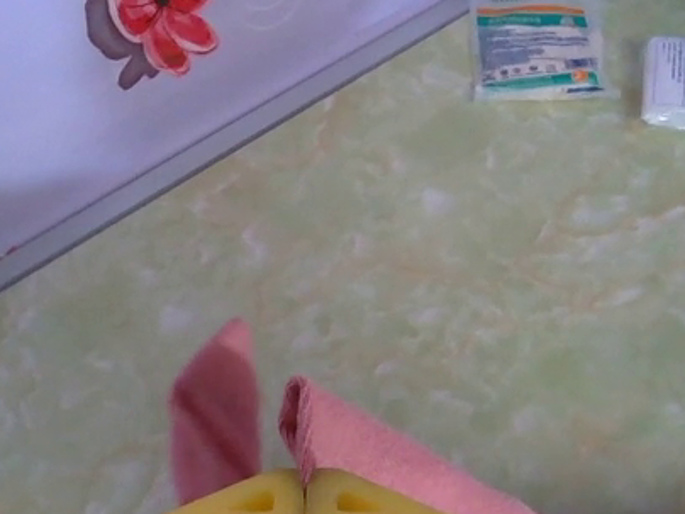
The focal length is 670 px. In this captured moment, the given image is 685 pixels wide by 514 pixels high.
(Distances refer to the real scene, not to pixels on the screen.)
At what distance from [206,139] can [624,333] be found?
30.3cm

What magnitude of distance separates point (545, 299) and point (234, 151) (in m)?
0.23

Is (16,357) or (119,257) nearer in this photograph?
(16,357)

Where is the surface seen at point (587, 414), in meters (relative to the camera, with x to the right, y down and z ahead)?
(0.133, 0.086, 0.373)

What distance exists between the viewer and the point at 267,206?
44.4cm

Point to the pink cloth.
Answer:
[216, 409]

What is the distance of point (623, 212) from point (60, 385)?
1.197 ft

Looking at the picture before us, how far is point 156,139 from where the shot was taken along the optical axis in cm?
46.4

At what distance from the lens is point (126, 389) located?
0.39 meters

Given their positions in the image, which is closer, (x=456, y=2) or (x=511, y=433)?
(x=511, y=433)

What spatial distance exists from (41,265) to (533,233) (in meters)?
0.32

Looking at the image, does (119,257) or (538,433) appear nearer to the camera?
(538,433)

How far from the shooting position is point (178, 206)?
44.7 centimetres

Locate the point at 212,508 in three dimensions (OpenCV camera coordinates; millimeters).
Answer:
(-15, 29, 77)

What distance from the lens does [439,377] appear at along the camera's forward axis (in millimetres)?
385

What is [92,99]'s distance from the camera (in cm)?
40.5

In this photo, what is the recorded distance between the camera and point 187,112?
464mm

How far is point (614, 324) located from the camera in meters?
0.40
